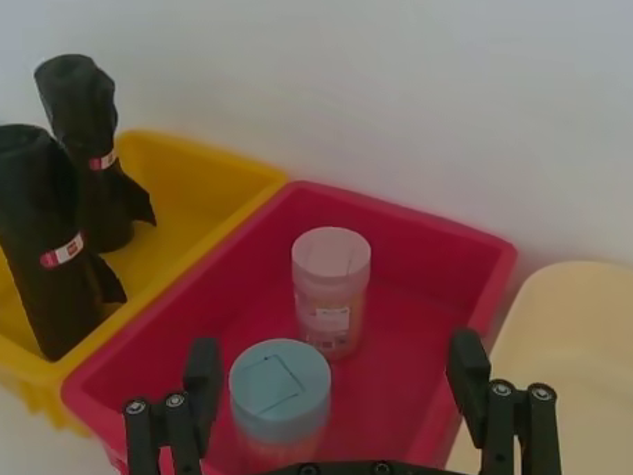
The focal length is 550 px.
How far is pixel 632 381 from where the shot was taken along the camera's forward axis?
0.36 meters

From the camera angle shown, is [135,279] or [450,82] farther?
[135,279]

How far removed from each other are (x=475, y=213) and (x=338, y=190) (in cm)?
10.5

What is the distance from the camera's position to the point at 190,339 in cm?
35.2

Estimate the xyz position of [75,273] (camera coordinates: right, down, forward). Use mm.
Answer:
(-148, 22, 333)

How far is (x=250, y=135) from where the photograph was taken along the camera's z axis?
46.3 centimetres

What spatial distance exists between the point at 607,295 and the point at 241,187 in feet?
0.94

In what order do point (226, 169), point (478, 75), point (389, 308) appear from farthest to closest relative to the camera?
point (226, 169) → point (389, 308) → point (478, 75)

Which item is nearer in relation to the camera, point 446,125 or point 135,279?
point 446,125

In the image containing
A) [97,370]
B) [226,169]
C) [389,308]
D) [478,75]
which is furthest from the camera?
[226,169]

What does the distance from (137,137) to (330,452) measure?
1.088 ft

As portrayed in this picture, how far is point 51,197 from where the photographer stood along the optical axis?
29.8cm

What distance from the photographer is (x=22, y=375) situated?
284mm

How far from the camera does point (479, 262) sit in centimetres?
38.1

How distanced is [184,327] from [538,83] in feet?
0.86

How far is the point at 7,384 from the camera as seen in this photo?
13.29 inches

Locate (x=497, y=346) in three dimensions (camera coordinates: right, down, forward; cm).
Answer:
(9.6, 5.8, 29.2)

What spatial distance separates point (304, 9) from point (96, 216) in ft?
0.76

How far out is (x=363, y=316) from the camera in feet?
1.22

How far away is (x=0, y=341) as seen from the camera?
0.30 metres

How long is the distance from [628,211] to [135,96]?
42.1 centimetres

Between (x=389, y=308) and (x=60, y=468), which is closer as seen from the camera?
(x=60, y=468)

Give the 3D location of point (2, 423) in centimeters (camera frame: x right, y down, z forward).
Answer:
(-19.7, 11.6, 33.7)
